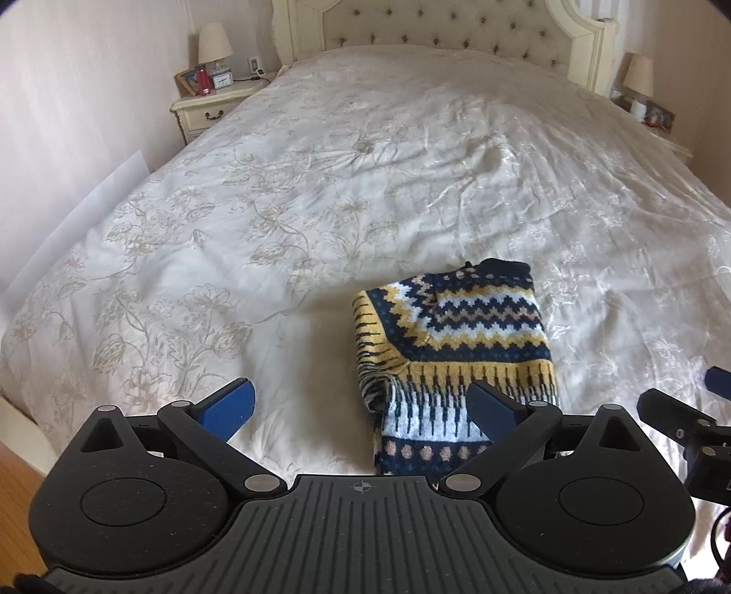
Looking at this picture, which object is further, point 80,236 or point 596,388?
point 80,236

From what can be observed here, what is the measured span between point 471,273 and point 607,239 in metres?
0.319

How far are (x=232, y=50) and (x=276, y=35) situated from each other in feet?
0.938

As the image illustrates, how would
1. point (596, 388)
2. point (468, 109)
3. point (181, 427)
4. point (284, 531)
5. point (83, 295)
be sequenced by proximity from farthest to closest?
point (468, 109)
point (83, 295)
point (596, 388)
point (181, 427)
point (284, 531)

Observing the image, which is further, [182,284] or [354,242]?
[354,242]

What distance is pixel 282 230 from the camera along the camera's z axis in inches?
19.98

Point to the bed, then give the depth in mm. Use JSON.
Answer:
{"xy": [319, 192], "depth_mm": 574}

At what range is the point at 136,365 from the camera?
0.331 meters

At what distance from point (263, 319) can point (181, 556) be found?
1.235ft

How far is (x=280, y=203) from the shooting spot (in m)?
0.557

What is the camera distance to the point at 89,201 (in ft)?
3.409

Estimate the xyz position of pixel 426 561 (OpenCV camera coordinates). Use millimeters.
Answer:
(10, 40, 42)

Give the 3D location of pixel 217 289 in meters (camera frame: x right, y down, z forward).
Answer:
(-0.194, -0.021, 0.430)

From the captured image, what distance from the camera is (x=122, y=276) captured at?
0.435 meters

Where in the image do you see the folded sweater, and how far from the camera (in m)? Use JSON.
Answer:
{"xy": [452, 347], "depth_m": 0.333}

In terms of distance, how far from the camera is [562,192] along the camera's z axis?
1.915 feet

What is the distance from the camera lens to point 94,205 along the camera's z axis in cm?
107.3

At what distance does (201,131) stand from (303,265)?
1627 mm

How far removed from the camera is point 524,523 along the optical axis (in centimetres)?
4.6
